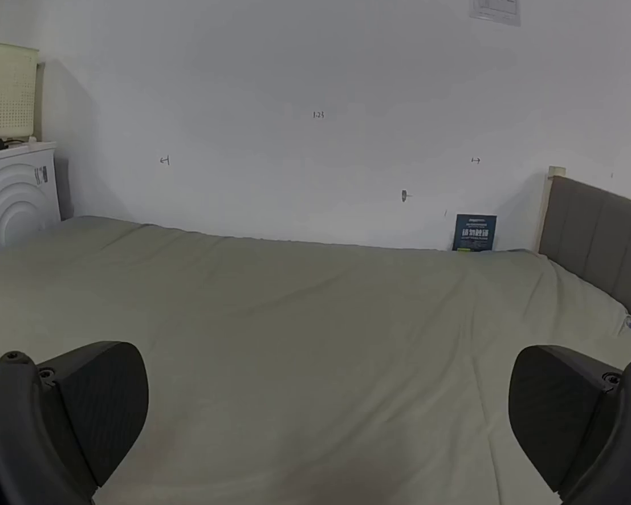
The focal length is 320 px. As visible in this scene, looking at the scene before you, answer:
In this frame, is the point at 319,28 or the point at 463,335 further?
the point at 319,28

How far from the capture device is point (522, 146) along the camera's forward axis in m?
1.052

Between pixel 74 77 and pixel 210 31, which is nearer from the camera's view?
pixel 210 31

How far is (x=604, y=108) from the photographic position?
36.39 inches

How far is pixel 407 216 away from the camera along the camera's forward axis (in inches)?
47.68

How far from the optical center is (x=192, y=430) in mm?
434

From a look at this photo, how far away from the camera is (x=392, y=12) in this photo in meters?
0.919

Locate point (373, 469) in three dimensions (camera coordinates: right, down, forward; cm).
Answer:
(7.5, 31.0, 39.3)

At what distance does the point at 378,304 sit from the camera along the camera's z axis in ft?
2.606

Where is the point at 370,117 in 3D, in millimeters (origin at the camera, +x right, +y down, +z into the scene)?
(200, -484, 1082)

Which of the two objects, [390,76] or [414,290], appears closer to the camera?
[414,290]

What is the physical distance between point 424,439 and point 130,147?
1452mm

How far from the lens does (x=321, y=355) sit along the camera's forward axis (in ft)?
2.027

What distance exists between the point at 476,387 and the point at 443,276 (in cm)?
45.7

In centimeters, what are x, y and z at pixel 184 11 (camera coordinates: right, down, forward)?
(-54.6, -93.6, 98.0)

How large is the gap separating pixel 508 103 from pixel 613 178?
2.248 feet

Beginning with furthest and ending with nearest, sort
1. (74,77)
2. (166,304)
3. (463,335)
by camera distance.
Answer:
(74,77), (166,304), (463,335)

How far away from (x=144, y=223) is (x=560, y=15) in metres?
1.963

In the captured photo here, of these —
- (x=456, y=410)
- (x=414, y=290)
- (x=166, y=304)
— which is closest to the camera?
(x=456, y=410)

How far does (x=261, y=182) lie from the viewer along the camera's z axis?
3.994ft

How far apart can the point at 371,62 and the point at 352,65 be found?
7.0cm

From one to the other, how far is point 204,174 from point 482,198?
3.666 feet

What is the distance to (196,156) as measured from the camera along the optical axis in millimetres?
1207
